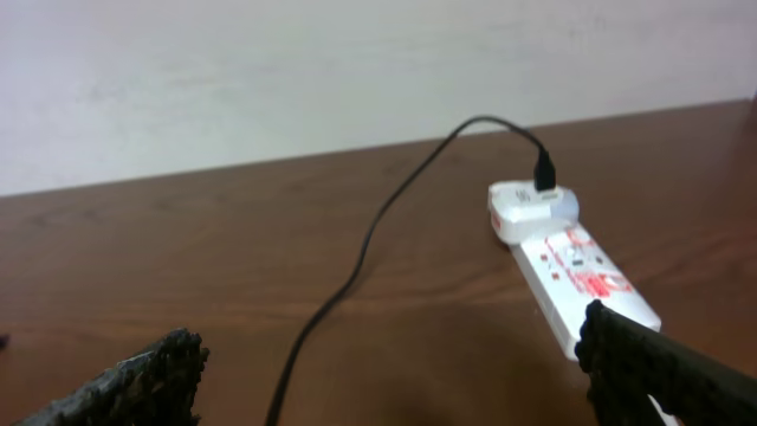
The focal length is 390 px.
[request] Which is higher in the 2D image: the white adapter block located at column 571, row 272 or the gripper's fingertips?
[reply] the white adapter block located at column 571, row 272
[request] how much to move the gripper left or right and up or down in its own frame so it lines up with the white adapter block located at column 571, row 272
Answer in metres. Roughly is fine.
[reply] 0.15 metres to the right, then 0.09 metres down
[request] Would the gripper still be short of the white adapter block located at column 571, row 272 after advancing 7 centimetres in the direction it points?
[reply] yes
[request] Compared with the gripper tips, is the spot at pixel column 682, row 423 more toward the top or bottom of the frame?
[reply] bottom
